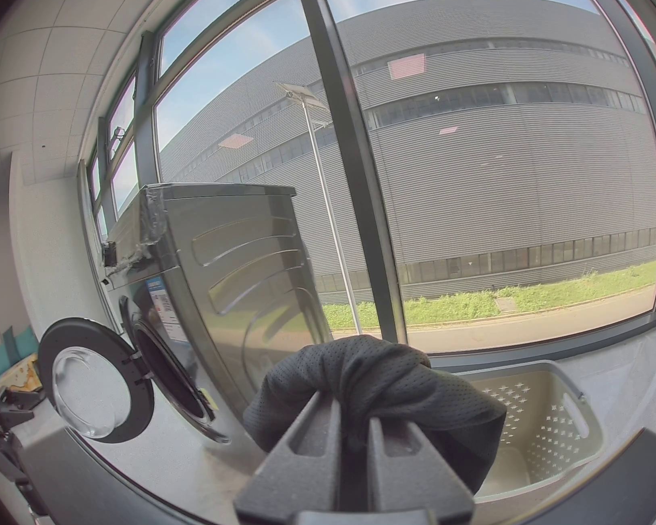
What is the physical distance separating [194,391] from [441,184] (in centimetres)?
87.5

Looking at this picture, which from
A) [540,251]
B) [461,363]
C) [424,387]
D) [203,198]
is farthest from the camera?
[461,363]

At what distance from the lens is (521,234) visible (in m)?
0.529

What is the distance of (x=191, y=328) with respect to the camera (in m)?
0.275

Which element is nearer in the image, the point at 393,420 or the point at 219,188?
the point at 393,420

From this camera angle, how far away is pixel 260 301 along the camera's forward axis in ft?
1.351

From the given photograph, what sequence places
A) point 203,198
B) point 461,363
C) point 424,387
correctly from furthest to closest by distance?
point 461,363 → point 203,198 → point 424,387

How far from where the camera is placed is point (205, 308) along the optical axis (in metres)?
0.300

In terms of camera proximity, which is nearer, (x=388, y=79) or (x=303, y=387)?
(x=303, y=387)

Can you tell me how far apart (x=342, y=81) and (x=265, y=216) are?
511 mm

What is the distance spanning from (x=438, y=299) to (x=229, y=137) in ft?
4.072

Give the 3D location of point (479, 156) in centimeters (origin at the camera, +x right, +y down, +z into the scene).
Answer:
(47.5, -34.3, 52.2)

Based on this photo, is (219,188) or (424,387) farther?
(219,188)

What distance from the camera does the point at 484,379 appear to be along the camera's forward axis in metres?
0.341

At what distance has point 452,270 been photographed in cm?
67.7

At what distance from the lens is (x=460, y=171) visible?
0.552 meters

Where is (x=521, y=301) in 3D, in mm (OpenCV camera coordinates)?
(743, 153, 602)

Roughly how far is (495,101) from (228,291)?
903 millimetres

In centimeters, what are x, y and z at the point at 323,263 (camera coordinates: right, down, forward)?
(-2.0, 0.3, 87.7)

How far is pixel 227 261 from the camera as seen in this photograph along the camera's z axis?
35.4cm

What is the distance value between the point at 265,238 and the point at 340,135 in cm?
40.9

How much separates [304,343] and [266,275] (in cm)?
20.6

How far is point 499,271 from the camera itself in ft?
1.993
